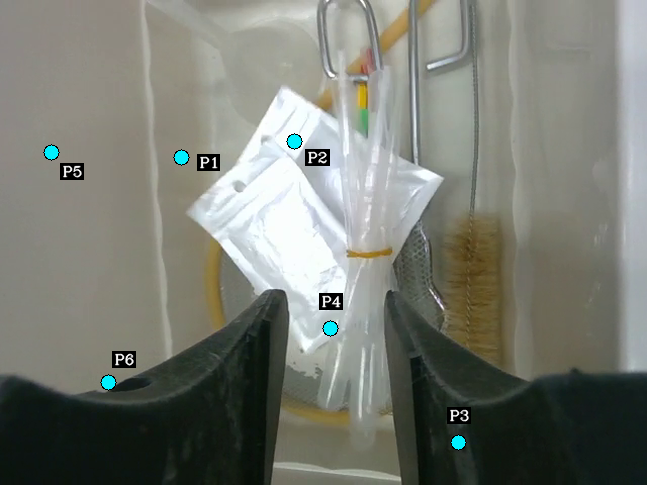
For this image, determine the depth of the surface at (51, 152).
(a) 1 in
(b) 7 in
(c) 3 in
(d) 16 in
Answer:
b
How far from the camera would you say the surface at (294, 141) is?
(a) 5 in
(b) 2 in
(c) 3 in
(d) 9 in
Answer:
d
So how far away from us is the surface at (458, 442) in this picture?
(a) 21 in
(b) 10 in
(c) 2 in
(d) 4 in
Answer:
c
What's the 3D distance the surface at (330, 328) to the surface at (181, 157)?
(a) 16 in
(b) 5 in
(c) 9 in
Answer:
b
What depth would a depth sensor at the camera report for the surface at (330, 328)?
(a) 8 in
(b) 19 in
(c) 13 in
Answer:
a
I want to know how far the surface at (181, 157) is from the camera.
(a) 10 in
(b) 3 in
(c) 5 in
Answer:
a
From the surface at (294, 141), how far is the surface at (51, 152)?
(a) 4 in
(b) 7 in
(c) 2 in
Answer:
a
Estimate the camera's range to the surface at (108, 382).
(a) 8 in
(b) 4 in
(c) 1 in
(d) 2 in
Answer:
a
